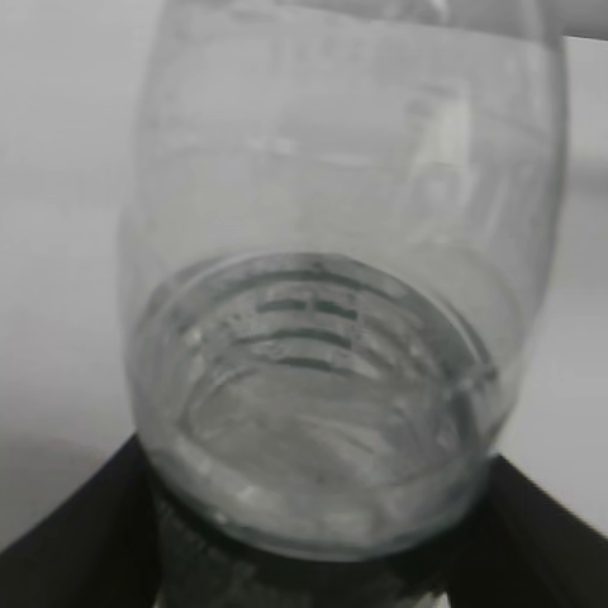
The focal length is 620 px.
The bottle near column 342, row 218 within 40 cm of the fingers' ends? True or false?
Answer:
True
